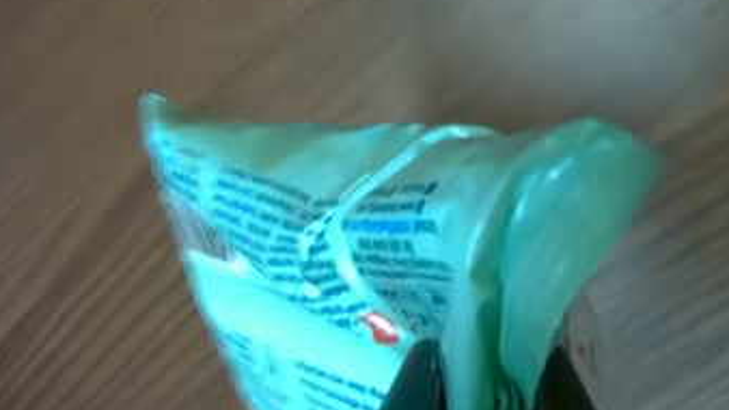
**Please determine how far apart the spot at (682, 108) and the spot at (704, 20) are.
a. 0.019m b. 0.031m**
b

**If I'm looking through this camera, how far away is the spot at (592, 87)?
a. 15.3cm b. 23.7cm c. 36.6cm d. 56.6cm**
b

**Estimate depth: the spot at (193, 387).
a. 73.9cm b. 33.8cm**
b

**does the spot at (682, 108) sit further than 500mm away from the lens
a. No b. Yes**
a

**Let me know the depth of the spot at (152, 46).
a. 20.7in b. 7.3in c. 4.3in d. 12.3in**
d

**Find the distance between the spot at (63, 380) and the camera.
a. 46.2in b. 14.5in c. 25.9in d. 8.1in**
b

